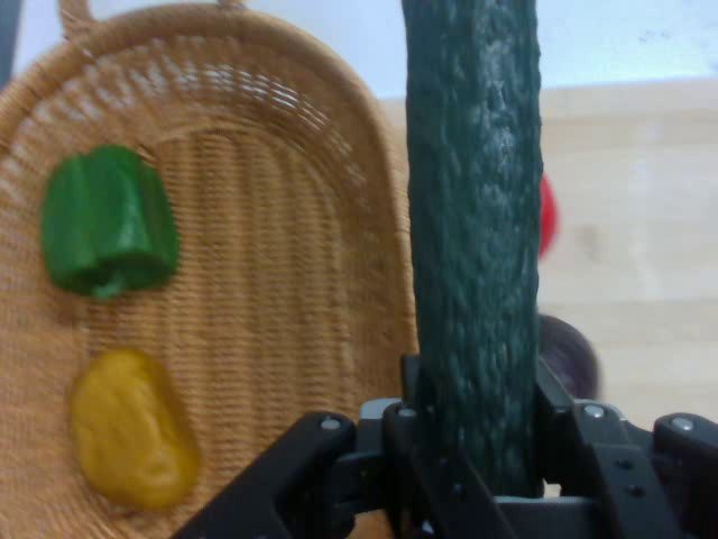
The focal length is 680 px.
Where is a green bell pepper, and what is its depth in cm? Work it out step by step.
Location: (110, 241)
Edge pixels: (86, 155), (123, 291)
Span in pixels = √((123 − 86)² + (291 − 155)²) = 141 px
Actual span ≈ 8.1 cm
Depth = focal length × actual span ÷ span in pixels = 680 × 8.1 ÷ 141 = 39.1 cm
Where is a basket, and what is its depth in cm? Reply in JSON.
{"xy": [281, 320], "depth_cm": 41.8}
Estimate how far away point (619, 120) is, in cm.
42.8
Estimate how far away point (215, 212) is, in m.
0.438
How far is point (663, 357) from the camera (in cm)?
39.3
